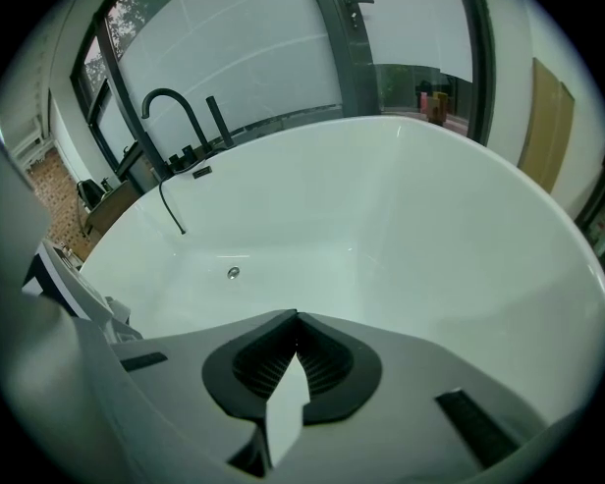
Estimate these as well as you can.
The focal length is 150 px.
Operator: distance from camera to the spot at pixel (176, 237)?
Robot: 29.1 inches or so.
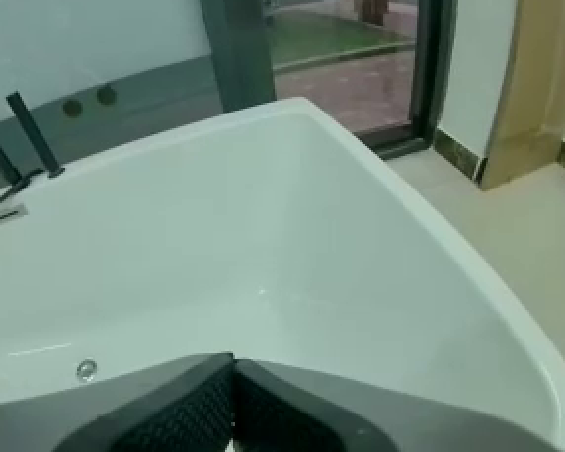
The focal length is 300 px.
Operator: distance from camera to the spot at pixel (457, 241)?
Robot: 12.6 inches or so.
